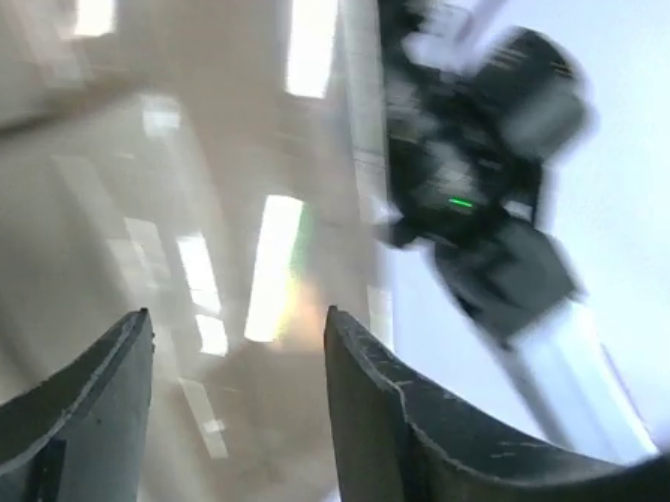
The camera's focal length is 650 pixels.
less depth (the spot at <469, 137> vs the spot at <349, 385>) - the spot at <349, 385>
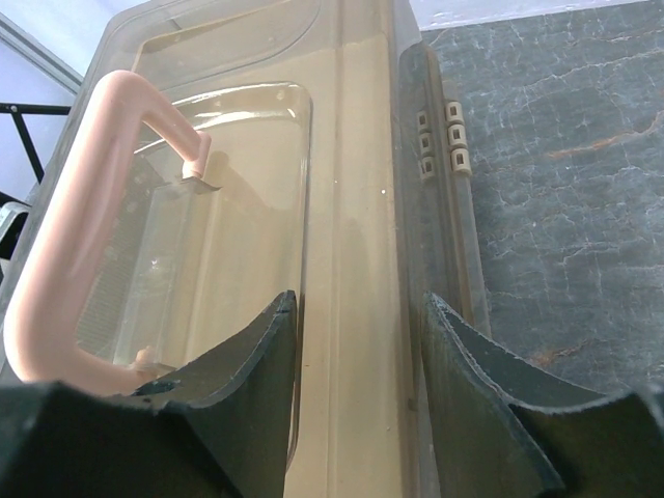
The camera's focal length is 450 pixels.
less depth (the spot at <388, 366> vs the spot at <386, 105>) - the spot at <388, 366>
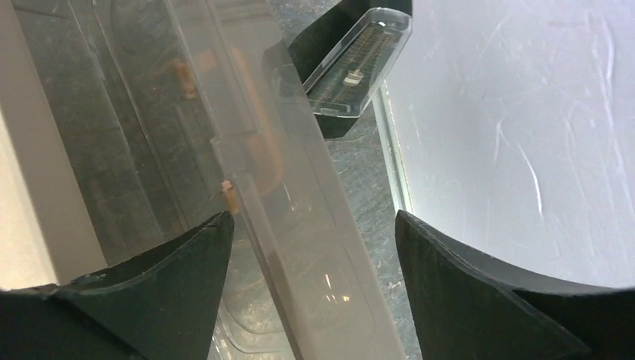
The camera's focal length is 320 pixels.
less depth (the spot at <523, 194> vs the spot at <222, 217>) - the spot at <222, 217>
